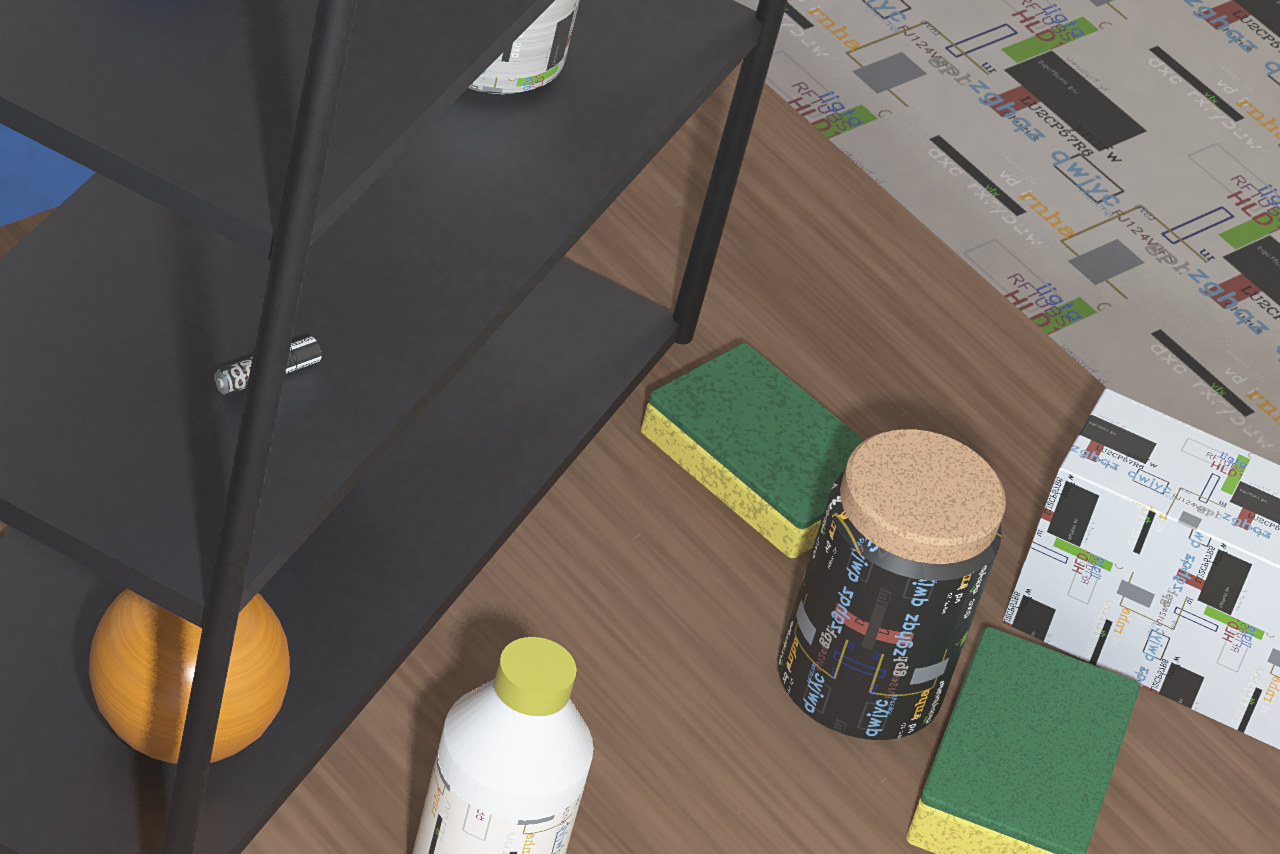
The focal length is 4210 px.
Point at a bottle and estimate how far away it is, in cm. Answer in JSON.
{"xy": [510, 760], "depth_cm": 163.6}
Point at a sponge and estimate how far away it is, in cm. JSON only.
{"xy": [754, 443], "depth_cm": 192.1}
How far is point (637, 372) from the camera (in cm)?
196.2
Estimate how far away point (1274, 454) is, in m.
3.295
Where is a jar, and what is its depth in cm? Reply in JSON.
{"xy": [892, 584], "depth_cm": 176.4}
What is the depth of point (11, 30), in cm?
147.4
